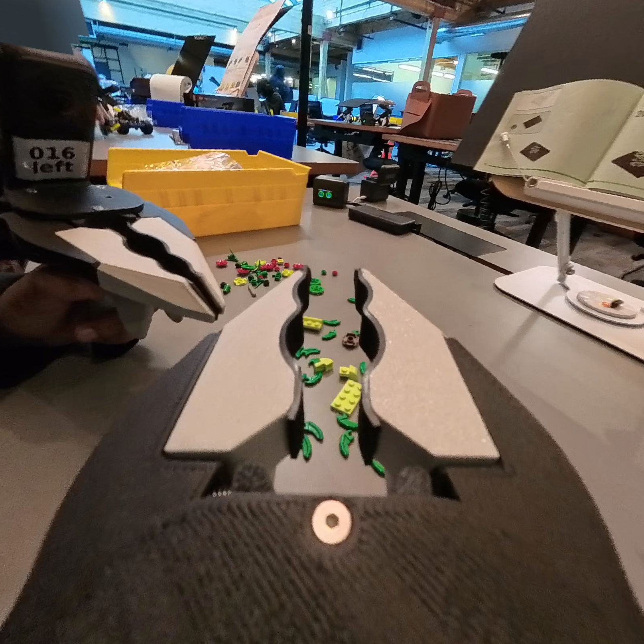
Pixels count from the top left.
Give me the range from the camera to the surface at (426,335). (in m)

I'd estimate 0.094 meters.

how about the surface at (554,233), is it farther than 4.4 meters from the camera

No.

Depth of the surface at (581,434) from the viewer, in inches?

It's 9.4 inches away.

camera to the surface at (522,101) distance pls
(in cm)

Its depth is about 37.4 centimeters.

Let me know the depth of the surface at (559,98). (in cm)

The surface at (559,98) sits about 33.1 centimeters away.

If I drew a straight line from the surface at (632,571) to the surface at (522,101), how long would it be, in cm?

46.5 centimeters

